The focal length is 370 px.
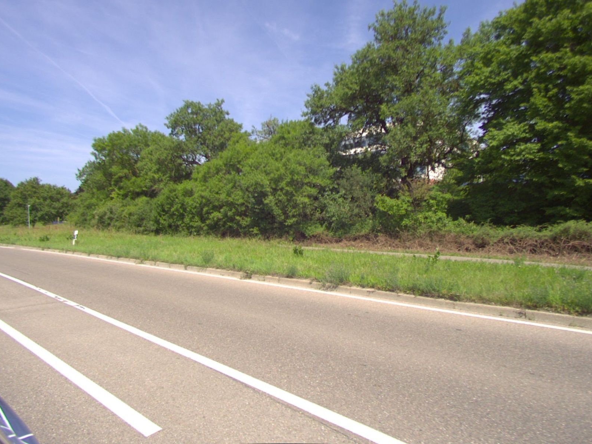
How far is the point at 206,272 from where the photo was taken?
35.0 ft

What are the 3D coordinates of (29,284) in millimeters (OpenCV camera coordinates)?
(-6823, 1545, 9296)

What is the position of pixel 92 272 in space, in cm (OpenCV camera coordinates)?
(-636, 152, 1140)

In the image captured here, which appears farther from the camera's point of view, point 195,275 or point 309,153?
point 309,153

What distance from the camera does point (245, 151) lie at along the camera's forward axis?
2202cm

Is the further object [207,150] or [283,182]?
[207,150]

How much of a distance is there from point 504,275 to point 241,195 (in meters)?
15.0

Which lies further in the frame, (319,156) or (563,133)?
(319,156)

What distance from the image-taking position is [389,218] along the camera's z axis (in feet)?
50.5

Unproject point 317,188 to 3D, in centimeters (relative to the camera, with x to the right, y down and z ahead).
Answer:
(118, -179, 2041)

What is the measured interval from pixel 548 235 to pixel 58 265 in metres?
16.8

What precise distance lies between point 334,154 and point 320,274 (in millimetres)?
12716

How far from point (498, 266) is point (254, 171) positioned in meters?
14.4

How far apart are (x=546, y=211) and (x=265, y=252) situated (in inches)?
420

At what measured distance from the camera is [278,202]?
18116 millimetres

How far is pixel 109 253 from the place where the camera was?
15.3 m

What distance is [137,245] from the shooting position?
17756mm

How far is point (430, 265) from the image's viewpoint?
332 inches

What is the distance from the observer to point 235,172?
22.4 m

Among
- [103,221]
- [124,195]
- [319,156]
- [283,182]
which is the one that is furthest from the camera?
[124,195]

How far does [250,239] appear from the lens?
19.1 meters

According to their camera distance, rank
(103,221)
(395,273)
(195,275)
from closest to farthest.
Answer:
(395,273), (195,275), (103,221)

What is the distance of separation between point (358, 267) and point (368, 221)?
7640 mm
